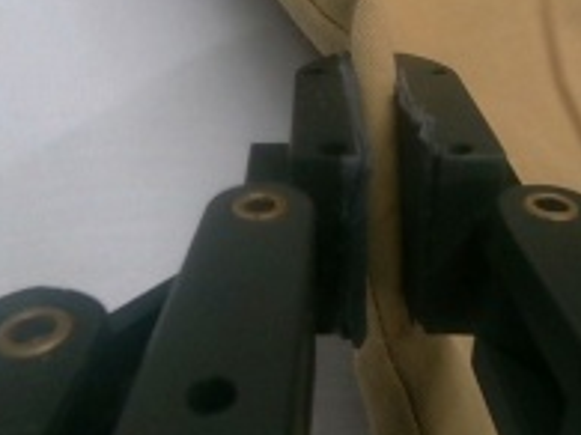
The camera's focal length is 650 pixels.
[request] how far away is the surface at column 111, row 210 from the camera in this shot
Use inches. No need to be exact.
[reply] Approximately 5 inches
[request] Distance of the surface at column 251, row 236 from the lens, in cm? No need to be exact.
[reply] Approximately 7 centimeters
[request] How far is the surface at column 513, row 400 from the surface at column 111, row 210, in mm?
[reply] Approximately 73 millimeters
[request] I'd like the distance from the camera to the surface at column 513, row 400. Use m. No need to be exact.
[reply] Approximately 0.08 meters
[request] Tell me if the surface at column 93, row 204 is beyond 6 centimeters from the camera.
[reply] Yes
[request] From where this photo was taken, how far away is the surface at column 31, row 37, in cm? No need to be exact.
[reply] Approximately 12 centimeters
